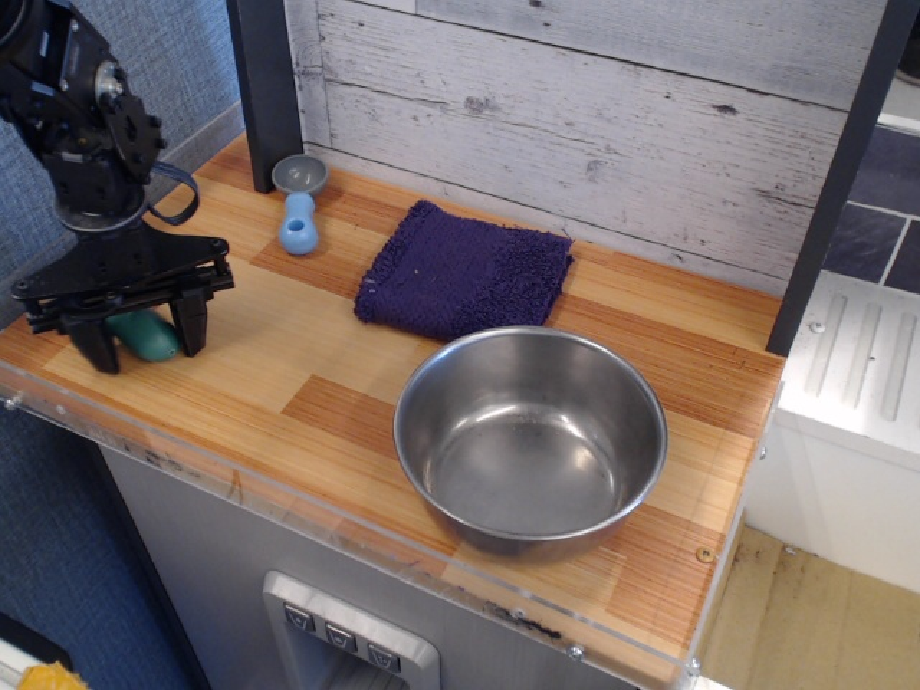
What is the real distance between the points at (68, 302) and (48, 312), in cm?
1.4
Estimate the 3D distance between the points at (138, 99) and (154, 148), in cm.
2.2
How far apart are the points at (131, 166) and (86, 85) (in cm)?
5.1
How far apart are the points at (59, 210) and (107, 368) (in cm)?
10.4
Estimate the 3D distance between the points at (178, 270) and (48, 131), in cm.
8.9
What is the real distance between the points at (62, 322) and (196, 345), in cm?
7.2
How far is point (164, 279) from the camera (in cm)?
45.7
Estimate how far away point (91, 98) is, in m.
0.336
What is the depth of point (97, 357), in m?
0.458
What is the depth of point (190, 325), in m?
0.466
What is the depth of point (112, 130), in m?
0.355
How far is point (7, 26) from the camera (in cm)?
27.0
